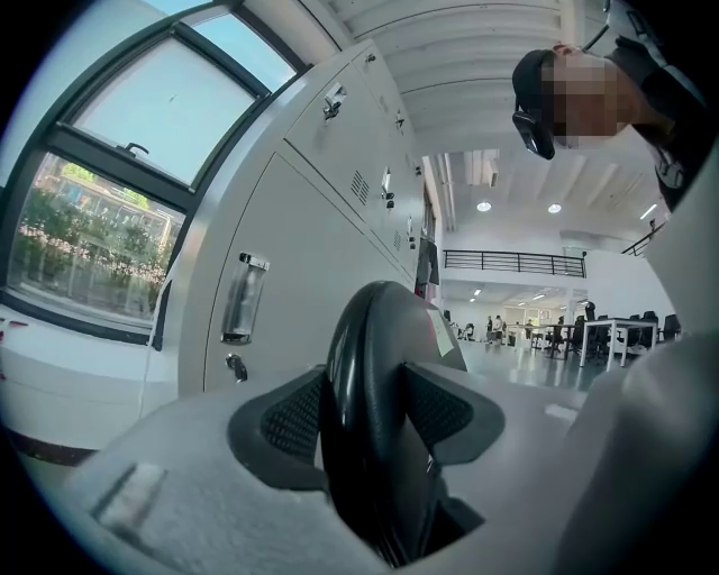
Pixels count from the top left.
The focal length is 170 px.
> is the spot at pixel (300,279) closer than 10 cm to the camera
nope
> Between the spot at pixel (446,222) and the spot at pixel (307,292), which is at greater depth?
spot at pixel (446,222)
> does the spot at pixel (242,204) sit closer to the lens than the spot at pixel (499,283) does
yep
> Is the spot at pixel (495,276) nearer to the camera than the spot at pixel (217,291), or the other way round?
spot at pixel (217,291)
